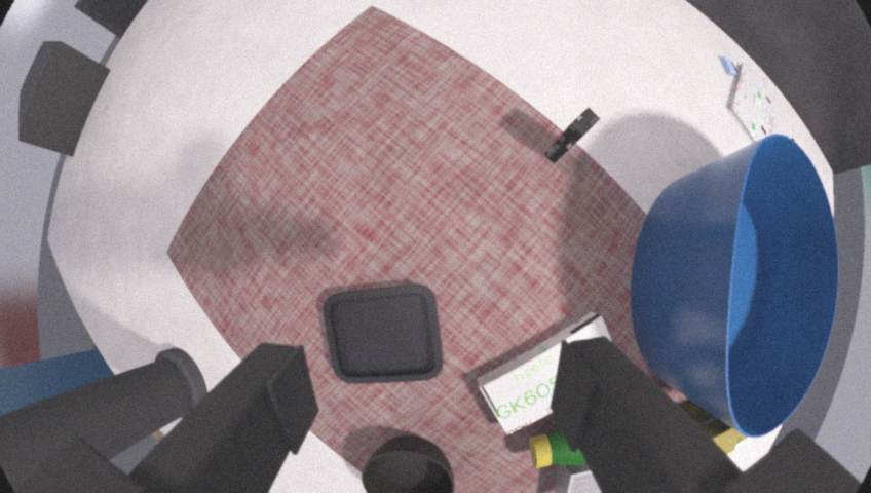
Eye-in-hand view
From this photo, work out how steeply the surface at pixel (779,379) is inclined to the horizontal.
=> 87 deg
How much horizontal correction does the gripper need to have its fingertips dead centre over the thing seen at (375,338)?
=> 2.3 inches
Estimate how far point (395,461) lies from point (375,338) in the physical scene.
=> 5.1 inches
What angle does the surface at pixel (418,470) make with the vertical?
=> 90 deg
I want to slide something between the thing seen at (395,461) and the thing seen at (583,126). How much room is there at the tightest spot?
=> 10.5 inches
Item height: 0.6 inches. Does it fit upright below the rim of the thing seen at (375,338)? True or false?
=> false
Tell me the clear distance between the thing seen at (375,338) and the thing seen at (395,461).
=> 2.3 inches
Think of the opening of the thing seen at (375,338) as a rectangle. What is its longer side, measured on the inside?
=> 3.2 inches
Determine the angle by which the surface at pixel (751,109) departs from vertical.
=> 90 deg
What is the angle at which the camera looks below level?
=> 86 deg
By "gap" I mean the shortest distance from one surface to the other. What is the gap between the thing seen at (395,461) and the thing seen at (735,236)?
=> 7.9 inches
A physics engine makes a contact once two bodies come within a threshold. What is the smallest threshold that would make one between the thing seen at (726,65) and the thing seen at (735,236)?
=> 7.7 inches
